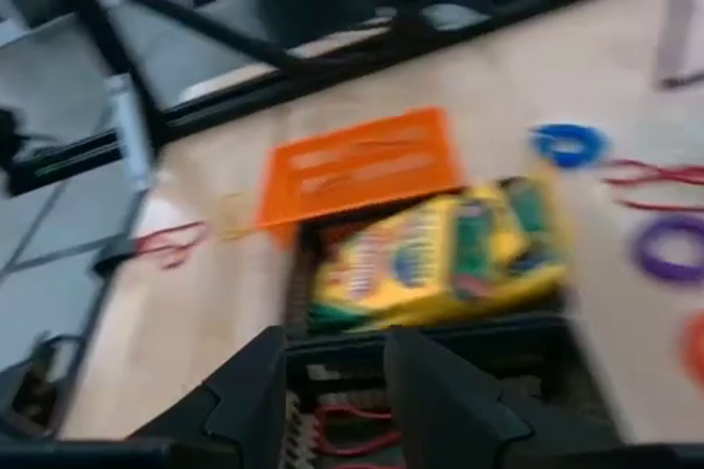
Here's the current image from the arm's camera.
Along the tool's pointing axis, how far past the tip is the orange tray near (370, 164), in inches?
13.0 in more.

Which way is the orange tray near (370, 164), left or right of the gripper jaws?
Pretty sure it's right.

